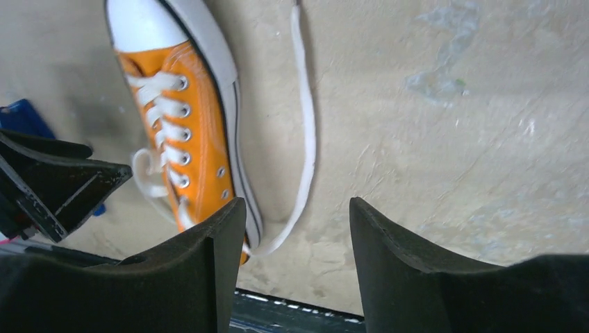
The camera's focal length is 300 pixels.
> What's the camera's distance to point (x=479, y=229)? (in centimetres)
22.4
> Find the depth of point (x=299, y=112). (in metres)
0.223
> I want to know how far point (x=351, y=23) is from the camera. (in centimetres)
18.2
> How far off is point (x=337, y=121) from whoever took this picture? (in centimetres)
21.7
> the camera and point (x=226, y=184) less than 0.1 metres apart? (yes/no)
No
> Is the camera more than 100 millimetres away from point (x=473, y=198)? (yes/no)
Yes
